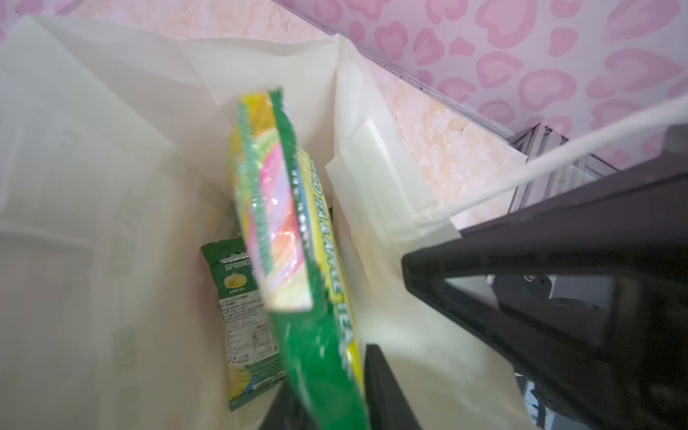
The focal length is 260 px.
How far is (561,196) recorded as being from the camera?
0.08m

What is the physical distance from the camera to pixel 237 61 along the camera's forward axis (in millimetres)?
96

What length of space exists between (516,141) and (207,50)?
53.4 centimetres

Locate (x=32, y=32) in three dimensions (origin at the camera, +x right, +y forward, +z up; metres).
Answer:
(-0.101, 0.083, 0.056)

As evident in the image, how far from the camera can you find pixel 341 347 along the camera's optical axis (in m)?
0.07

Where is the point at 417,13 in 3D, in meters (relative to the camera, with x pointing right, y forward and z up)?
(0.112, 0.398, 0.288)

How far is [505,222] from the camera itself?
8.3 centimetres

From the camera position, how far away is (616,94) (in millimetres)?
363

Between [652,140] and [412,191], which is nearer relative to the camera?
[412,191]

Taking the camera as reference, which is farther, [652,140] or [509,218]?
[652,140]

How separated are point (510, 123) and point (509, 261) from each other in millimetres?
504

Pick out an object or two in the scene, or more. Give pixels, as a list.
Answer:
- paper bag (73, 176)

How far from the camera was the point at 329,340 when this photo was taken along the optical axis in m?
0.07

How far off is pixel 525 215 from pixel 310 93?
8.9 cm

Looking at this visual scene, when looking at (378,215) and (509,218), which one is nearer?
(509,218)

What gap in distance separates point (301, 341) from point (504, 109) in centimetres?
53.1

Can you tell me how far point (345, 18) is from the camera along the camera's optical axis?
1.516ft

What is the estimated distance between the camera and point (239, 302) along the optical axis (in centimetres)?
23.4
